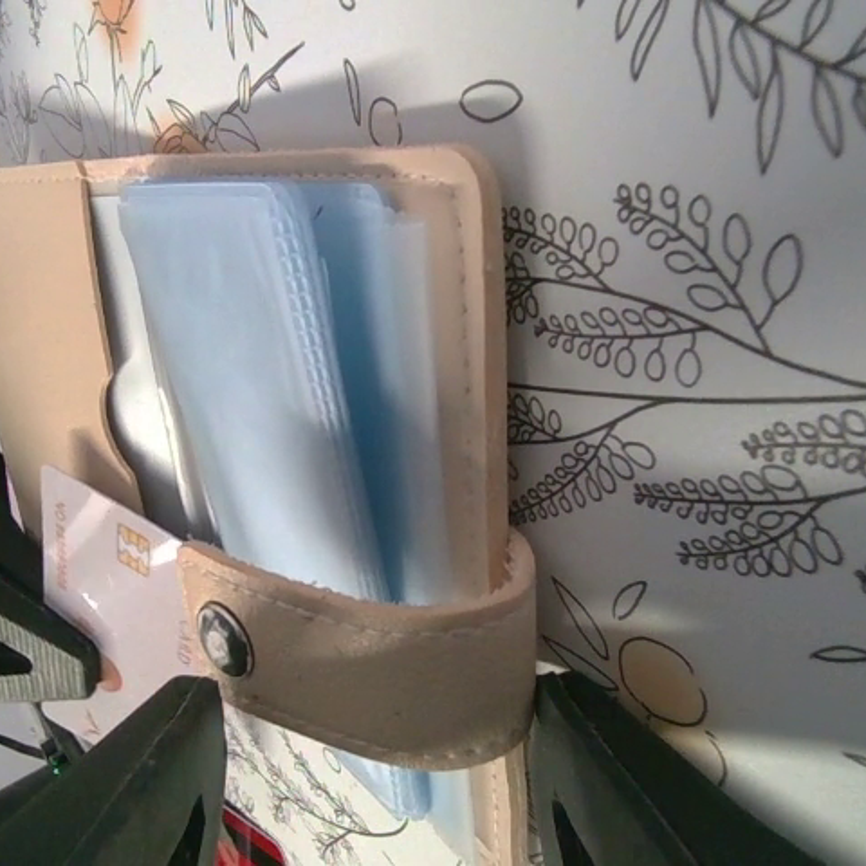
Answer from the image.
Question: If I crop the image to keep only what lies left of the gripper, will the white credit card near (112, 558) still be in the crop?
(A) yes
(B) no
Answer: (A) yes

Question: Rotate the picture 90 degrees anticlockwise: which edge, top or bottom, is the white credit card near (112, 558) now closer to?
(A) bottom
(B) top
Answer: (A) bottom

